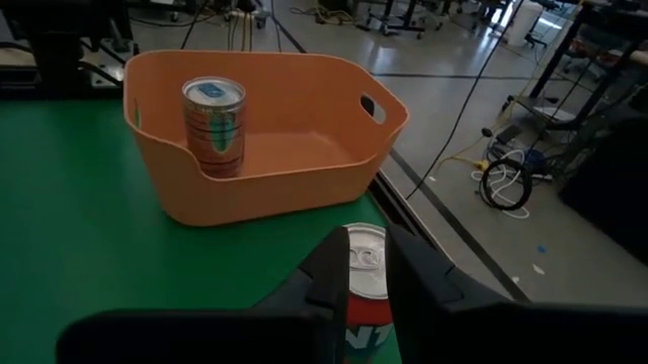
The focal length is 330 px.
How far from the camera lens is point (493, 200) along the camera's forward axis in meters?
1.85

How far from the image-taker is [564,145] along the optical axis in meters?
2.50

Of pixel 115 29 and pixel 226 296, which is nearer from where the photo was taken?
pixel 226 296

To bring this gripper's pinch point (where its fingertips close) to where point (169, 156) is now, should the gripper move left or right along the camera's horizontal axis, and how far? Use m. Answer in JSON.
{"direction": "left", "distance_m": 0.133}

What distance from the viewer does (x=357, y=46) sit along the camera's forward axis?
12.093 feet

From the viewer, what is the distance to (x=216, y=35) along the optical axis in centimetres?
304.6

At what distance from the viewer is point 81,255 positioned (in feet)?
0.95

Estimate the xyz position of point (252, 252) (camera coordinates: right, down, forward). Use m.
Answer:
(-0.073, 0.069, 0.326)

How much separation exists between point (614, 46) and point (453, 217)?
6.214 ft

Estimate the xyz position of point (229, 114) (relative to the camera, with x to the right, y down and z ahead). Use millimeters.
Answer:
(-82, -57, 276)

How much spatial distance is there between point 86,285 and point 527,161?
2492 millimetres

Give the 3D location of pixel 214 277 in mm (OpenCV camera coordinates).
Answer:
(-102, 86, 297)

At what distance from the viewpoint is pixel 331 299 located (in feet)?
0.20

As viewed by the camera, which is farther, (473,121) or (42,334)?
(473,121)

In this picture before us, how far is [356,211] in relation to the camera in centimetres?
39.8

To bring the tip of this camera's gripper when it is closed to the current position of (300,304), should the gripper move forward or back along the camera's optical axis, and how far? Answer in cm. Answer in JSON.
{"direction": "back", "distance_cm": 5.1}

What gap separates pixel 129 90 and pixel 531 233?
197.7 cm

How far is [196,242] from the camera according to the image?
323mm

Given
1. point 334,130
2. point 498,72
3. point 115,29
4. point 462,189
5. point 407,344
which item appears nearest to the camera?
point 407,344

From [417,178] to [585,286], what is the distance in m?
0.95

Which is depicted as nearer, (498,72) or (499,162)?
(499,162)

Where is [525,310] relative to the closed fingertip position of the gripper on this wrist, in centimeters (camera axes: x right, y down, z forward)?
(1.2, -0.4, -7.1)

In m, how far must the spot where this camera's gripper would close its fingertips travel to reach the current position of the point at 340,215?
0.28

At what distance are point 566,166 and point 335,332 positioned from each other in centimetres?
274.6

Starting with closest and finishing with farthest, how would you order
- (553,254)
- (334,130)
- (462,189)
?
(334,130), (553,254), (462,189)

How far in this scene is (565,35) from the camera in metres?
2.70

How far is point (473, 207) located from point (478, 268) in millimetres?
437
